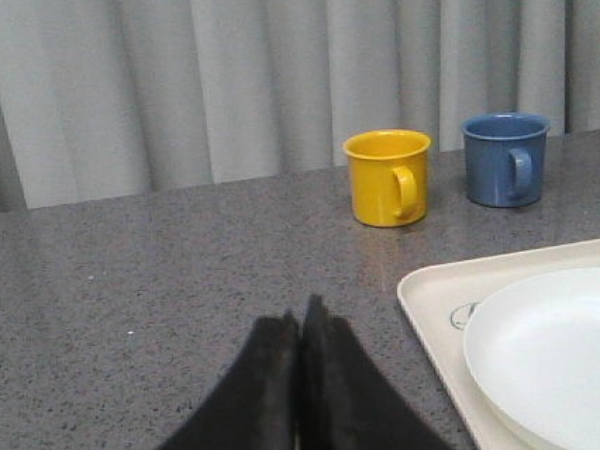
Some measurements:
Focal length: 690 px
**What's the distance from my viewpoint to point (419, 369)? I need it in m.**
0.420 m.

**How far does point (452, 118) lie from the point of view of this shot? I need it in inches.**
30.8 in.

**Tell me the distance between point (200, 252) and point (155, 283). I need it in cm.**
5.9 cm.

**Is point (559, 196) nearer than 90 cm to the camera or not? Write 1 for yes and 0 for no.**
1

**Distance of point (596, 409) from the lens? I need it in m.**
0.369 m.

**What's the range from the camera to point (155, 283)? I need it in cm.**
55.8 cm.

